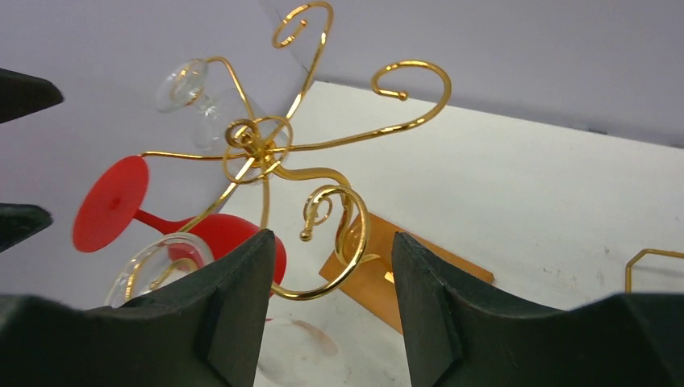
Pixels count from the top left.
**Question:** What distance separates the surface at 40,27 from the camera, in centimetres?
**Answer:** Around 46.0cm.

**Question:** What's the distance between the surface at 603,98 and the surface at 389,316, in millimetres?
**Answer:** Around 381mm.

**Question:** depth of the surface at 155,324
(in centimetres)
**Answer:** I'd estimate 5.1cm.

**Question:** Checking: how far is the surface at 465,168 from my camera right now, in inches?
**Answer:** That's 20.6in.

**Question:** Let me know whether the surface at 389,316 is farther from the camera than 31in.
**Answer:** no

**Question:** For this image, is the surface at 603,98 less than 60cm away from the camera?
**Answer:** yes

